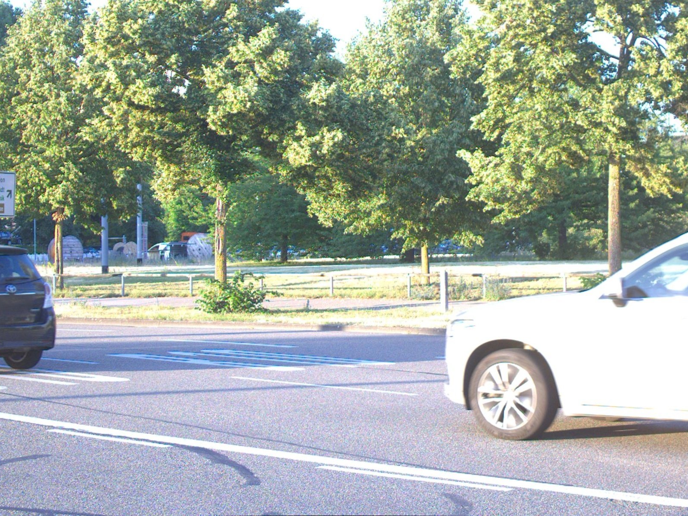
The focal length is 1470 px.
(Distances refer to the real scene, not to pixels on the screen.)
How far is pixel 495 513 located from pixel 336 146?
2364 cm

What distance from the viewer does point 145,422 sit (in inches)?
501

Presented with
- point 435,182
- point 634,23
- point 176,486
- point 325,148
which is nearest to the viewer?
point 176,486

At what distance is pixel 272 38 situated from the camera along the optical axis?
105ft

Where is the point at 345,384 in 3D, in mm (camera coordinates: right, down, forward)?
(15, 1427, 16802)

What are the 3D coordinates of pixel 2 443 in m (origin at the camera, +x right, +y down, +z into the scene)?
(-2.66, 1.43, 11.45)

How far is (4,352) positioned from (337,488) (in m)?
8.46

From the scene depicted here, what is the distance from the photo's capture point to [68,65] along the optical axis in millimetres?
44744

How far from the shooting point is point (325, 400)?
1478cm

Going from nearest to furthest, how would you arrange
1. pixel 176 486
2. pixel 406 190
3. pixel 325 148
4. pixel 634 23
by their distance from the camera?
pixel 176 486 < pixel 634 23 < pixel 325 148 < pixel 406 190

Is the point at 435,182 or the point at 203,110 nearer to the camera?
the point at 203,110

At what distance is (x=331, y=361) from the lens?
20363 millimetres

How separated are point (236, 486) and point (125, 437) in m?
2.68

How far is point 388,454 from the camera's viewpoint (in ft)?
35.8

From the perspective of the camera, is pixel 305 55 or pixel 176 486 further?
pixel 305 55

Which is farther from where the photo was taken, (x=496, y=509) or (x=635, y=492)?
(x=635, y=492)

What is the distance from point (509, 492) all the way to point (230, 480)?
72.2 inches

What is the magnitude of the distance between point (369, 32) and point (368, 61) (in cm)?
139

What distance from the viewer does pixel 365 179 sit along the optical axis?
3420cm

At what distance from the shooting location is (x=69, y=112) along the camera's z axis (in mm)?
43560

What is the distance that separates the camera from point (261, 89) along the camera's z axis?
3127 centimetres

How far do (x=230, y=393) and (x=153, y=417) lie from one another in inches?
90.8

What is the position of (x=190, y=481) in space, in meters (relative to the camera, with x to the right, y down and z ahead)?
(-1.00, 1.44, 9.55)
